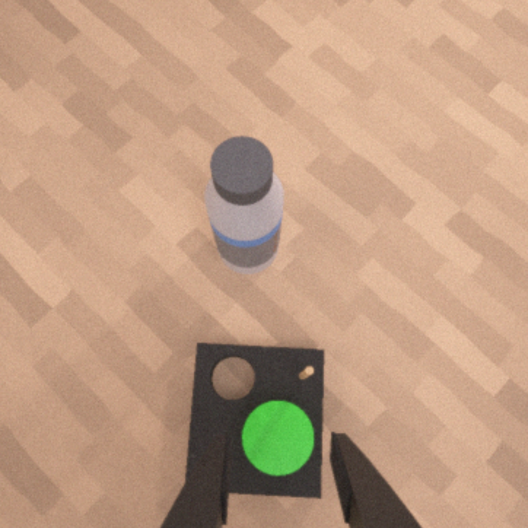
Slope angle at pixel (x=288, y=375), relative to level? 0°
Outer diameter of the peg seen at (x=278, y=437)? 41 mm
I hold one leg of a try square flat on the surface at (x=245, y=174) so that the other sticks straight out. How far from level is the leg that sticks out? 90°
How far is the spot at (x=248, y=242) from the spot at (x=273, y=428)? 106 mm
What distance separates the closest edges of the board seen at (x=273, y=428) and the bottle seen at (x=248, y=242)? 51 mm
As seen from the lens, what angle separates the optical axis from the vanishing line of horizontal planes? 72°
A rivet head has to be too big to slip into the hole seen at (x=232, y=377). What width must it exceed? 28 mm
